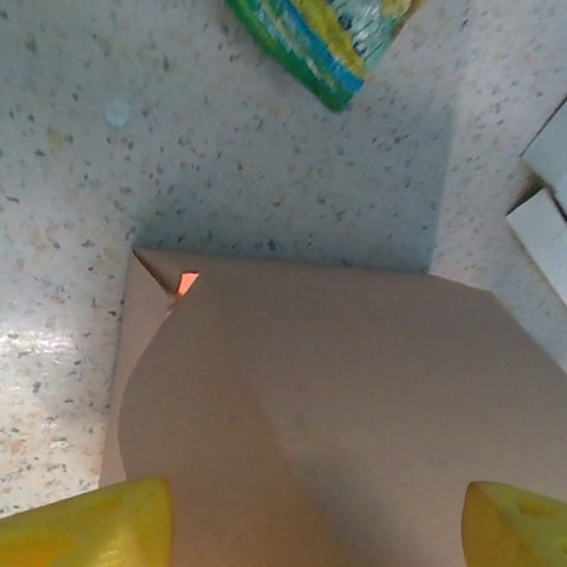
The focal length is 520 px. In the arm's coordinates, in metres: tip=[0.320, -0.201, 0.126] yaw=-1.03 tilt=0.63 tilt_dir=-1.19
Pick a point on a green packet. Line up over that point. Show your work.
Green packet: pixel (329, 43)
Spot straight below the gripper: (164, 323)
Error right in the picture ≈ 0.063 m
Error up in the picture ≈ 0.066 m
Picture right, in the arm's axes = (cos(yaw), sin(yaw)) = (cos(-1.03), sin(-1.03)) = (0.515, -0.857)
Picture up, in the arm's axes = (-sin(yaw), cos(yaw)) = (0.857, 0.515)
Move = error right × picture right + error up × picture up = 0.063 × (0.515, -0.857) + 0.066 × (0.857, 0.515) = (0.089, -0.020) m
Target = tip + move = (0.320, -0.201) + (0.089, -0.020) = (0.409, -0.221) m
Length of the move = √(0.089² + (-0.020)²) = 0.091 m
Lined up before the move (within 0.02 m)? 0.091 ≥ 0.02, so no
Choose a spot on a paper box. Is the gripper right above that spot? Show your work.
Paper box: pixel (319, 410)
Spot straight below the gripper: (164, 323)
Error right in the picture ≈ 0.020 m
Error up in the picture ≈ -0.009 m
Picture right, in the arm's axes = (cos(yaw), sin(yaw)) = (cos(-1.03), sin(-1.03)) = (0.515, -0.857)
Picture up, in the arm's axes = (-sin(yaw), cos(yaw)) = (0.857, 0.515)
Move = error right × picture right + error up × picture up = 0.020 × (0.515, -0.857) + (-0.009) × (0.857, 0.515) = (0.003, -0.022) m
Target = tip + move = (0.320, -0.201) + (0.003, -0.022) = (0.323, -0.223) m
Length of the move = √(0.003² + (-0.022)²) = 0.022 m
Lined up (within 0.02 m)? 0.022 ≥ 0.02, so no
